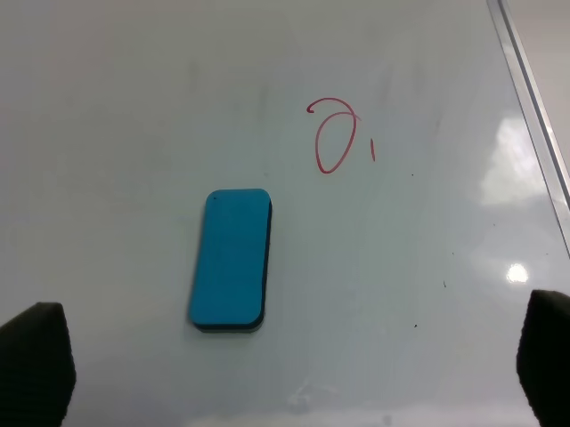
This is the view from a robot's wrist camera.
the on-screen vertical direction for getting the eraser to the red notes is up
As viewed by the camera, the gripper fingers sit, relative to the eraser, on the right.
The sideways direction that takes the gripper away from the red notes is left.
